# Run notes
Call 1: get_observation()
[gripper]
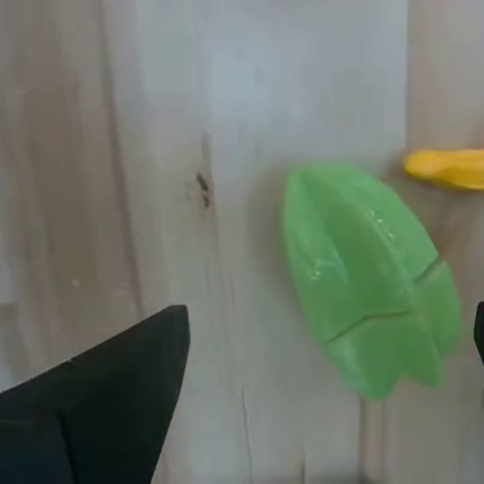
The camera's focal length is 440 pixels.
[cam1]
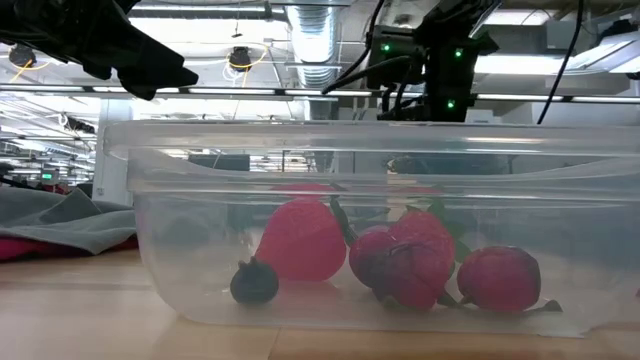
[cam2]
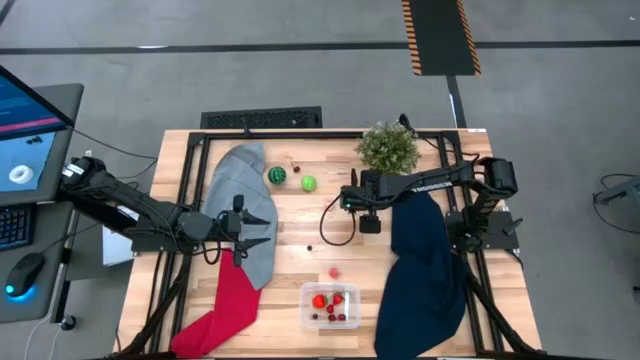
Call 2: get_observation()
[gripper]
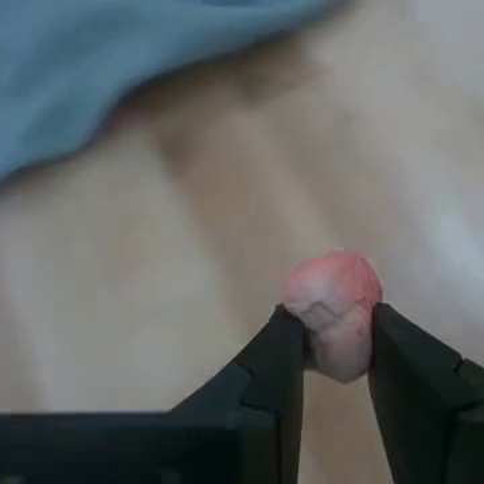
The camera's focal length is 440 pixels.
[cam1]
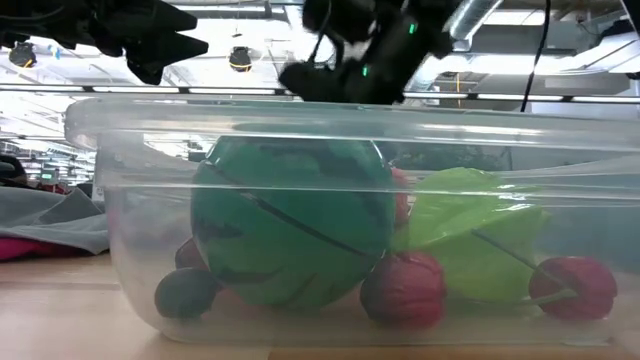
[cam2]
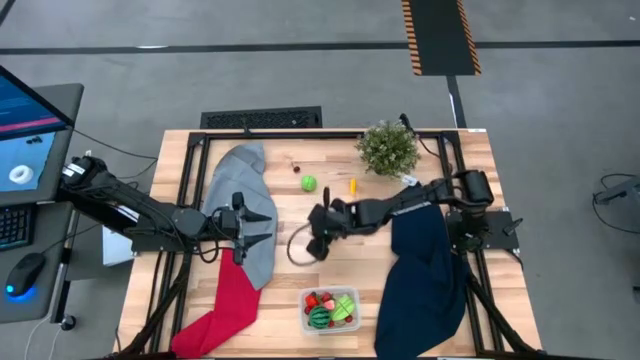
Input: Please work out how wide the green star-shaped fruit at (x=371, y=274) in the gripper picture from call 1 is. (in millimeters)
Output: 46mm.
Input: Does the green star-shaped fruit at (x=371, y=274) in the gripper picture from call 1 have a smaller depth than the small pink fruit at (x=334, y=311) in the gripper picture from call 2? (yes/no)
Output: No.
